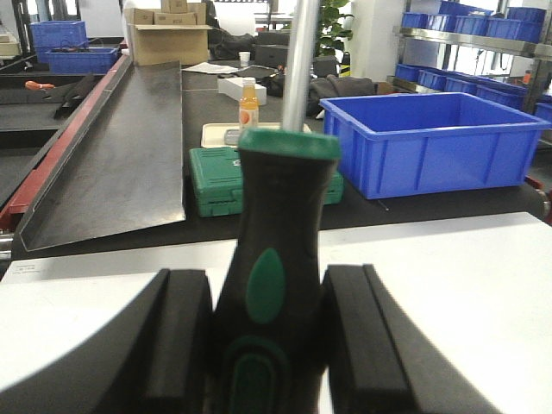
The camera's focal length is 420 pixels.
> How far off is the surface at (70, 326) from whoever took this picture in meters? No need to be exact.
0.68
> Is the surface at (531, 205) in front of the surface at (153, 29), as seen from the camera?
yes
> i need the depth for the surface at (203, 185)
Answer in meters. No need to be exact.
0.91
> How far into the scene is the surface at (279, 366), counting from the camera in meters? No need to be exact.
0.10
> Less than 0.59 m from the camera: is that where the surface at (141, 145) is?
no
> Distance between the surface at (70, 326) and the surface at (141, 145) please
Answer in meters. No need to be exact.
0.68
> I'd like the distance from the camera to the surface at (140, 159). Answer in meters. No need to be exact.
1.15
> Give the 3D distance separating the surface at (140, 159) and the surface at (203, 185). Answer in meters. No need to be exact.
0.33
